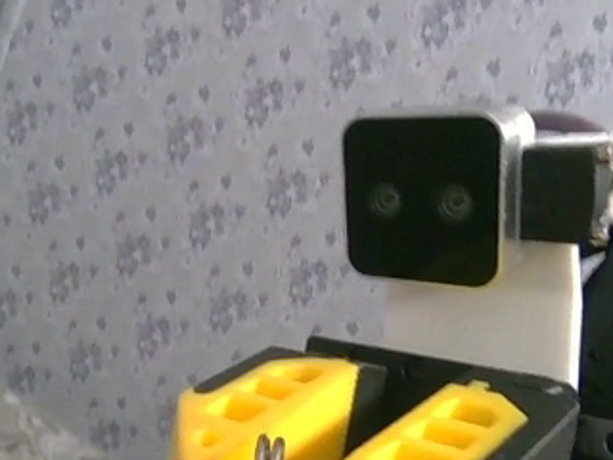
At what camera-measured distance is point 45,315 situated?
792 millimetres

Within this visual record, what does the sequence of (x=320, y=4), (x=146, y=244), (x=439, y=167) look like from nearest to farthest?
(x=439, y=167) < (x=320, y=4) < (x=146, y=244)

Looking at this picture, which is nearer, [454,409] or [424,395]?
[454,409]

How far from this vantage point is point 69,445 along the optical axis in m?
0.671

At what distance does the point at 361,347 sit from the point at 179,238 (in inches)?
22.62

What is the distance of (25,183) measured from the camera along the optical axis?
2.588 ft

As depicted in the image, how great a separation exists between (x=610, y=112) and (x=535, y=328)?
0.522m

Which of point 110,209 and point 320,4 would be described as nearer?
point 320,4

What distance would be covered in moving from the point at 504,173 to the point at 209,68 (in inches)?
23.40

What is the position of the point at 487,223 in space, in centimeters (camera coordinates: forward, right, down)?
(17.8, 4.1, -0.1)

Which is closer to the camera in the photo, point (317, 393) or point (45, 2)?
point (317, 393)

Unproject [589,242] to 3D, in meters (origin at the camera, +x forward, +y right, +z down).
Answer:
(0.175, 0.063, 0.003)

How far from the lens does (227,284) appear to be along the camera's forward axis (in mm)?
739

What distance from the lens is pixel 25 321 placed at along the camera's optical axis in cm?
79.8

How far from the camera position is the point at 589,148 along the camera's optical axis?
0.175m

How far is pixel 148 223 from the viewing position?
75.8cm

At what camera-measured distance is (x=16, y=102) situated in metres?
0.787

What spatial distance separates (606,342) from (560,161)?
83 mm

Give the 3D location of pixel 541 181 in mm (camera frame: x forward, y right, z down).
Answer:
(178, 53, -11)

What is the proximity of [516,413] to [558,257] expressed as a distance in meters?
0.048

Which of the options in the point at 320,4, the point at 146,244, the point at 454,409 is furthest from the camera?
the point at 146,244

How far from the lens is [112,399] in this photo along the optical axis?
77.5 centimetres

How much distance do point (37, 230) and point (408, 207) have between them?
2.227 feet
